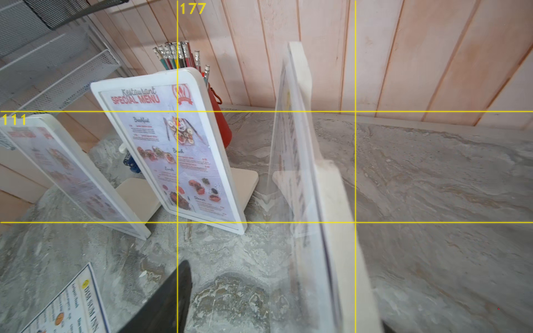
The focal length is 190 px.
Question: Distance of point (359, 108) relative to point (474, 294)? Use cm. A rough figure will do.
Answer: 29

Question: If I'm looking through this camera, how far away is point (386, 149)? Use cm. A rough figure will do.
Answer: 30

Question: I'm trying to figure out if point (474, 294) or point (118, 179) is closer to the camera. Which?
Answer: point (474, 294)

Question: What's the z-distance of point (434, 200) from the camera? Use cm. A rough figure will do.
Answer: 24

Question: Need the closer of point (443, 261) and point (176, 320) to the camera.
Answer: point (176, 320)

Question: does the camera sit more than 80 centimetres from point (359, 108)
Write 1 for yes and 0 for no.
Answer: 0

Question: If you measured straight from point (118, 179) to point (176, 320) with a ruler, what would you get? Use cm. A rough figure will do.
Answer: 51

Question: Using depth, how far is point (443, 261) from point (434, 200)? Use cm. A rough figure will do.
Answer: 7

